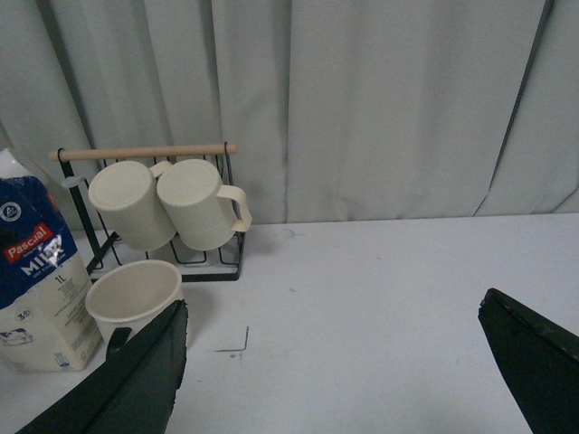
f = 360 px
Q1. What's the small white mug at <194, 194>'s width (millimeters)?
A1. About 75mm.

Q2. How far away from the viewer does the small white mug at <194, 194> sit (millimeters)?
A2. It's 409mm away.

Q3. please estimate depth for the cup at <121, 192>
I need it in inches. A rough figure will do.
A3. 16in, roughly.

